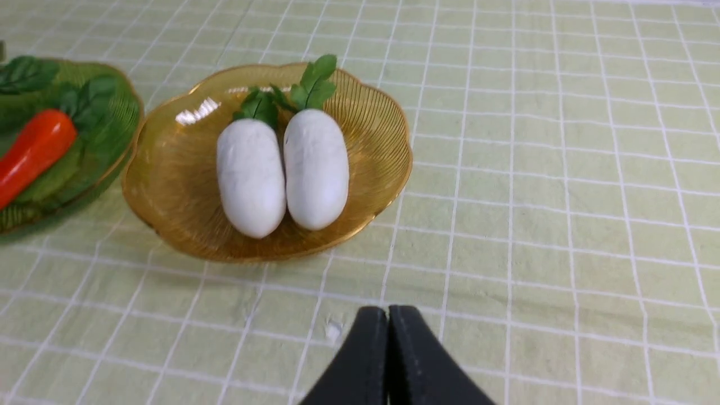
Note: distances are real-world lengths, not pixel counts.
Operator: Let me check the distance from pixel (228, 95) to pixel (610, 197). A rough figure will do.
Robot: 369 millimetres
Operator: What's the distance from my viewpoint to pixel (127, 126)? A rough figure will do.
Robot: 498 millimetres
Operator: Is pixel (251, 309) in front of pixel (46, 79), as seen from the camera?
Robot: yes
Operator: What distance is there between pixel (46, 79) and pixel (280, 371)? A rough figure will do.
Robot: 409 millimetres
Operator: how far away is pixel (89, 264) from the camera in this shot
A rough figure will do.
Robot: 423 millimetres
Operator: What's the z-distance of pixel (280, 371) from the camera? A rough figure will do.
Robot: 363 millimetres
